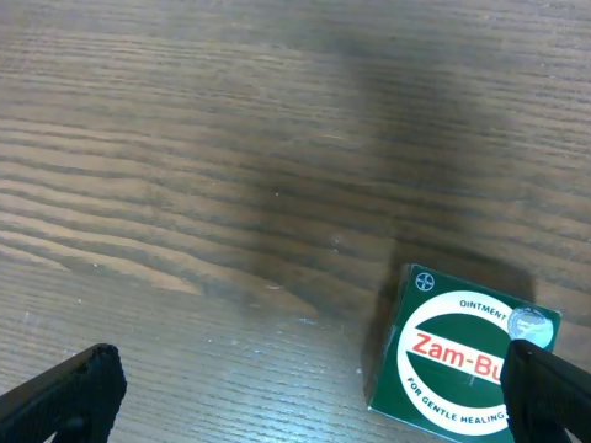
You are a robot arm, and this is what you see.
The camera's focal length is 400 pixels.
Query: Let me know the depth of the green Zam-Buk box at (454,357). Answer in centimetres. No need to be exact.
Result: 16 centimetres
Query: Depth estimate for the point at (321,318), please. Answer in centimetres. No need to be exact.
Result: 19 centimetres
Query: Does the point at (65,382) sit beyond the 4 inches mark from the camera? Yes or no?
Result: no
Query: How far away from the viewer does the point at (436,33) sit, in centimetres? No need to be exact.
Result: 22 centimetres
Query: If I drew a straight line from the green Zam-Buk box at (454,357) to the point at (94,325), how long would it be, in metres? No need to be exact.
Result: 0.18 metres
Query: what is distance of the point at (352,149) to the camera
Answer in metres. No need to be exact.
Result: 0.21 metres
